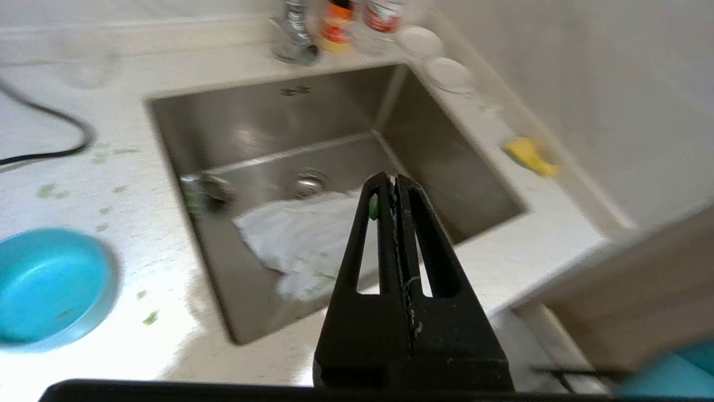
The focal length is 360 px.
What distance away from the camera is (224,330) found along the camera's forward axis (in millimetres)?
392

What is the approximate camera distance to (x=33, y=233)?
0.366 metres

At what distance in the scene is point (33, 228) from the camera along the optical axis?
398 mm

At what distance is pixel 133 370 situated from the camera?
35.8 cm

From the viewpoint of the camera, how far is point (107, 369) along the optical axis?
1.160ft

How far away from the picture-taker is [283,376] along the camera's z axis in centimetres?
38.1
